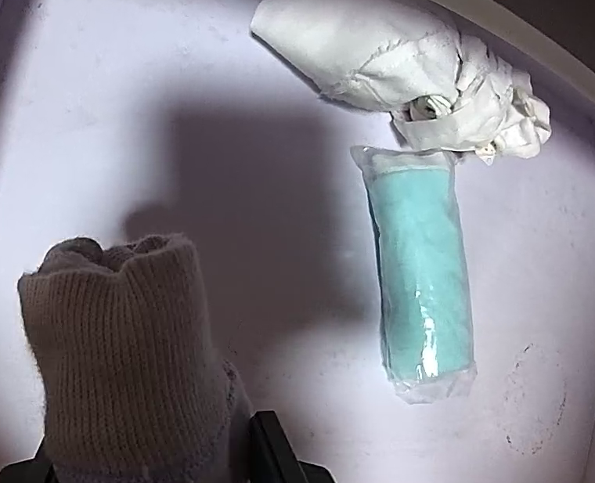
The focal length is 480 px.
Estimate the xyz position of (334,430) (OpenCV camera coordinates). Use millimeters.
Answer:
(23, 99, 245)

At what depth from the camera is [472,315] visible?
282 millimetres

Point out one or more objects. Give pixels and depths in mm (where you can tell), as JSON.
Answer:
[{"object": "clear bag", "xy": [420, 266]}, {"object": "grey-purple knitted sock", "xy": [128, 360], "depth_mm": 74}, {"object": "crumpled white cloth", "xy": [377, 63]}]

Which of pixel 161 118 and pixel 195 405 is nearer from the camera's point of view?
pixel 195 405

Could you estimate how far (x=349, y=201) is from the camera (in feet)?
0.863

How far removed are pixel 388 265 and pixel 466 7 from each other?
0.142 m

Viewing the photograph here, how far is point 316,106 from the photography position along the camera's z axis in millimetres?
263

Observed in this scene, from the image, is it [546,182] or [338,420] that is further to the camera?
[546,182]

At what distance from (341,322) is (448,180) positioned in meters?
0.105

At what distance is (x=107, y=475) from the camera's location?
2.83 inches

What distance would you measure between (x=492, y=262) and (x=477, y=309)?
32 millimetres

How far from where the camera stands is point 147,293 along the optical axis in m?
0.076

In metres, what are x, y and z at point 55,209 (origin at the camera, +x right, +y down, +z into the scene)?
(-0.113, -0.017, 0.207)

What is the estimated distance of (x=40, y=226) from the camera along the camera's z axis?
203 millimetres

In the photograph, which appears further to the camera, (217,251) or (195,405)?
(217,251)

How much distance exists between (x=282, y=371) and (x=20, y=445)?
13.4cm

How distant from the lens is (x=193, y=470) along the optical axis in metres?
0.079

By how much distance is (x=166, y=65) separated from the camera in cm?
23.6
